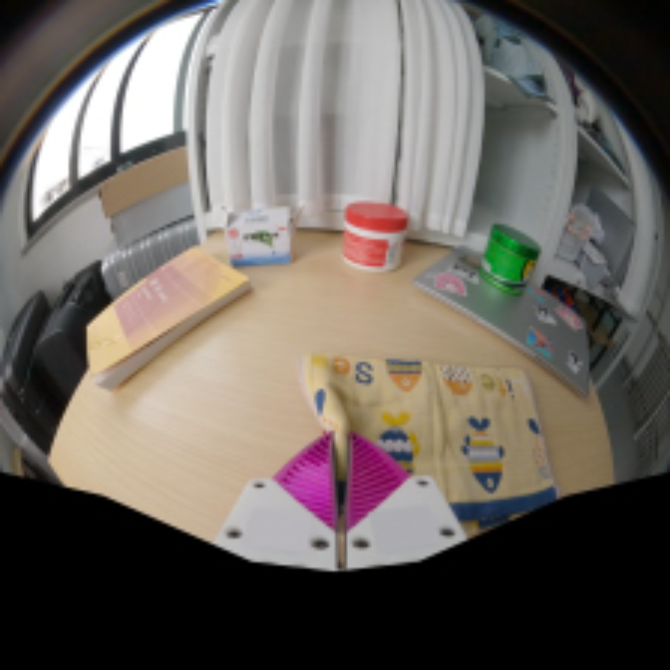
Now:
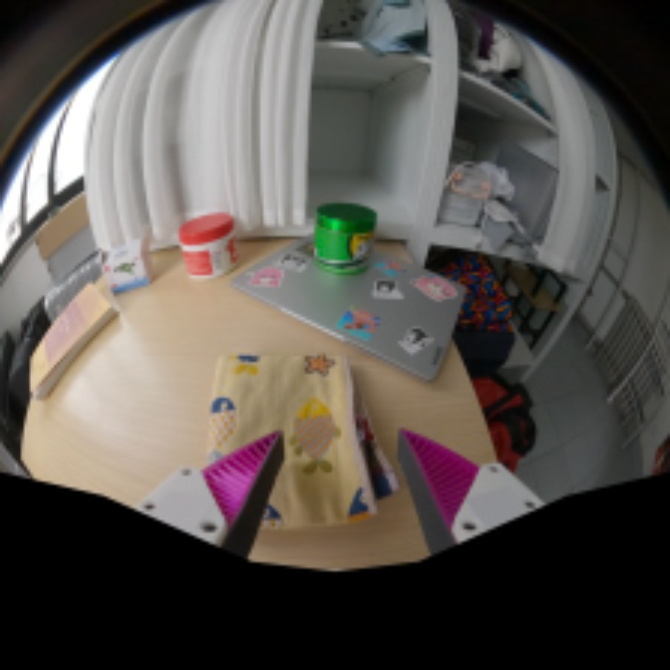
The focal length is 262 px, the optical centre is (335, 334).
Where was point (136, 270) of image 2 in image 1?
[276, 243]
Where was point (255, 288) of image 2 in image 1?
[443, 292]
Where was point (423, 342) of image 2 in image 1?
[578, 364]
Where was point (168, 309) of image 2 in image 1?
[336, 298]
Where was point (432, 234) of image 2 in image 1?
[550, 266]
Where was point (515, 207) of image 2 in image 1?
[603, 251]
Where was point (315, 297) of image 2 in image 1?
[500, 312]
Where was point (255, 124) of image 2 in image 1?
[434, 124]
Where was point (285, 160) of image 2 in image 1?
[460, 169]
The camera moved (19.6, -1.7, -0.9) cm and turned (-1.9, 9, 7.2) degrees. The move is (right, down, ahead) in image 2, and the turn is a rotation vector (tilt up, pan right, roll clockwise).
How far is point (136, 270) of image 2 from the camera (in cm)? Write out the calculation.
Same point in image 1: (276, 243)
Lens distortion: too large to triangulate
Estimated depth ≈ 35.6 cm
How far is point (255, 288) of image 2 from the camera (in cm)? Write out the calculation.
Same point in image 1: (443, 292)
Lens distortion: too large to triangulate
Estimated depth ≈ 35.1 cm
